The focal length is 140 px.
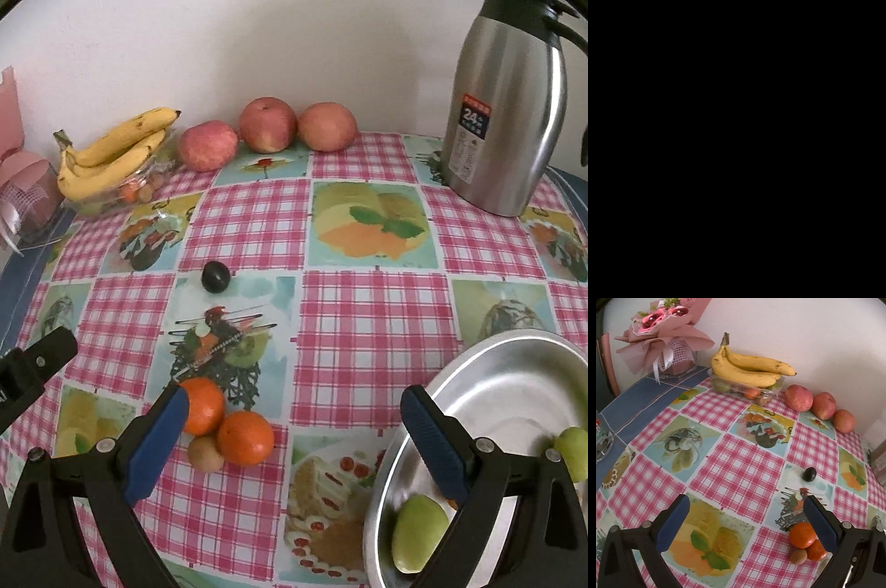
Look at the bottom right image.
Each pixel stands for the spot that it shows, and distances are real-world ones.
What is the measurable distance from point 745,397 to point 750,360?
0.10m

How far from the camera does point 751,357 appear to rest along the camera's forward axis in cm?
29.6

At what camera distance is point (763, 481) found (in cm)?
21.3

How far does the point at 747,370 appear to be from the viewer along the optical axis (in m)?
0.33

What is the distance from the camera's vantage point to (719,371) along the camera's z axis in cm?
29.1

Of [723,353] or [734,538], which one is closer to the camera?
[734,538]

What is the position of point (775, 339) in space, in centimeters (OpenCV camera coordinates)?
(9.1, -29.5, 29.5)

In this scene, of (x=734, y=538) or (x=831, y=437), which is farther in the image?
(x=831, y=437)

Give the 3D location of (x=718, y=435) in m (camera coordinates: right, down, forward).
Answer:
(-0.043, -0.015, 0.257)

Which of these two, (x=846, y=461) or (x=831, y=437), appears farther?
(x=831, y=437)

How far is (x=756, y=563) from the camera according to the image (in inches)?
5.25

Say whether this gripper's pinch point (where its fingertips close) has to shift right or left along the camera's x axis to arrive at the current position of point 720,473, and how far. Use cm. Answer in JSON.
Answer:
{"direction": "left", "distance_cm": 3.7}

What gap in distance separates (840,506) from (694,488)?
0.27 meters

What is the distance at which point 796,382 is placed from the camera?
36.3 cm

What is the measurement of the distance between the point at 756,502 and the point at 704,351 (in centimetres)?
50.5

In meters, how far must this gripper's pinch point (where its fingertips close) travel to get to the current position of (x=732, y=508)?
0.07

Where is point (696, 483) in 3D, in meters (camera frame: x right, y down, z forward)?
(-0.069, 0.061, 0.197)

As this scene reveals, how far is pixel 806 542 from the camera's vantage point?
0.430 ft

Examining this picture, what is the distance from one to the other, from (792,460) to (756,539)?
0.16 metres

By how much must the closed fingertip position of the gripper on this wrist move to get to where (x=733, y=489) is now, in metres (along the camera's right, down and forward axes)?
(-0.015, 0.024, 0.072)

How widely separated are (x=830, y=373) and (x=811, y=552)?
422 mm

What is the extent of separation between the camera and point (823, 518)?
0.218 feet

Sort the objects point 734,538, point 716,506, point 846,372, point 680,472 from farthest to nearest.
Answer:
point 846,372 > point 680,472 > point 716,506 > point 734,538

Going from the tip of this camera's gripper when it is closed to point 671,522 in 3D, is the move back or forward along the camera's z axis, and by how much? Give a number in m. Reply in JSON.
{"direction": "back", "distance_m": 0.060}

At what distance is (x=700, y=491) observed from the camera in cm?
19.0

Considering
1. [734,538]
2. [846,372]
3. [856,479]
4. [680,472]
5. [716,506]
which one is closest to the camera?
[734,538]

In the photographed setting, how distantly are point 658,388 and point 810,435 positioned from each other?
1.464 feet
